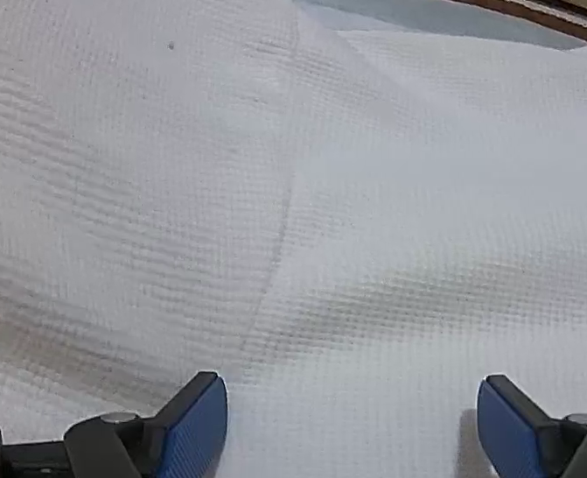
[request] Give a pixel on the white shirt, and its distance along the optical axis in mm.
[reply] <425, 185>, 216 millimeters
